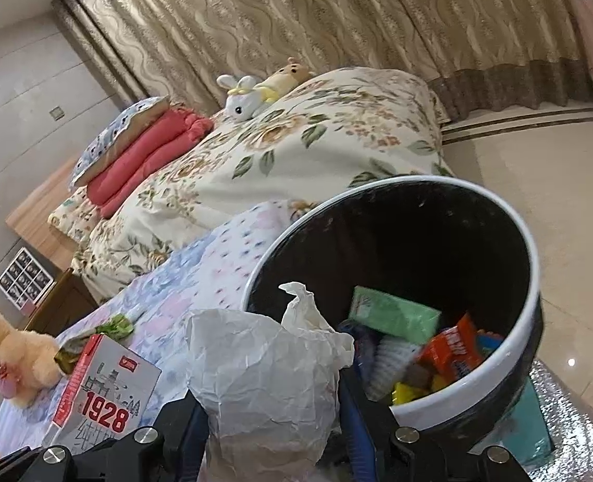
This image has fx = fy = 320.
camera range to point (328, 155): 0.645 meters.
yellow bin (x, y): No yellow bin visible.
the cream teddy bear seen at (5, 352) depth (from camera): 0.345 meters.
pixel of the bin: (520, 346)
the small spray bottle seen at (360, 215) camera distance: Small spray bottle not visible.
camera depth of point (114, 53): 1.665 meters.
crumpled white paper wrapper pixel: (266, 381)
green packet visible: Yes.
